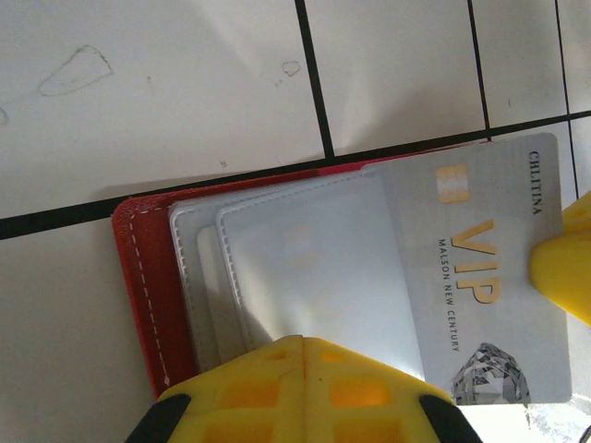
Relative to the end effector, the VIP card located at (x=471, y=278) falls on the right.
The VIP card located at (x=471, y=278) has a depth from the camera of 11 centimeters.
